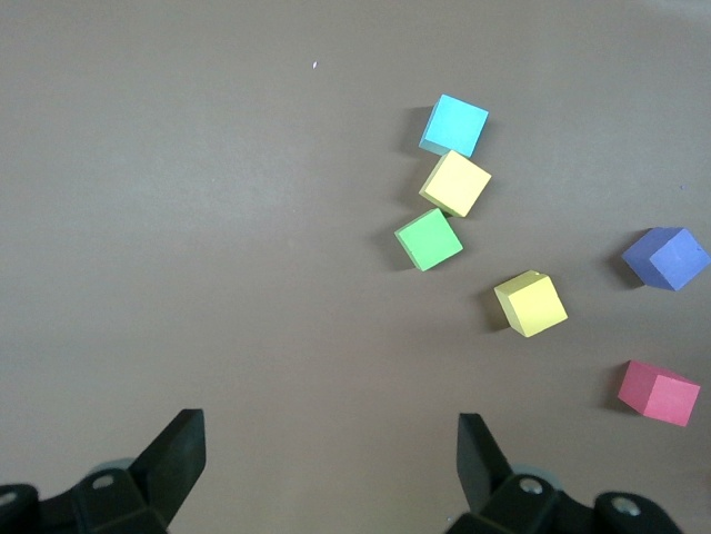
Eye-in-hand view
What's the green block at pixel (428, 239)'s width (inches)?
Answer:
2.5 inches
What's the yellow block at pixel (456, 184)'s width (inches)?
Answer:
2.5 inches
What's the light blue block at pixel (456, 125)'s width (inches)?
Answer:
2.6 inches
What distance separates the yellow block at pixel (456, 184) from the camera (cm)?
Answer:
53.2 centimetres
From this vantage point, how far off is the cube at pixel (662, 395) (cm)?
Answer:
56.9 centimetres
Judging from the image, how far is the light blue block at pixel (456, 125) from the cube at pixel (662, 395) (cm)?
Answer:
45.0 centimetres
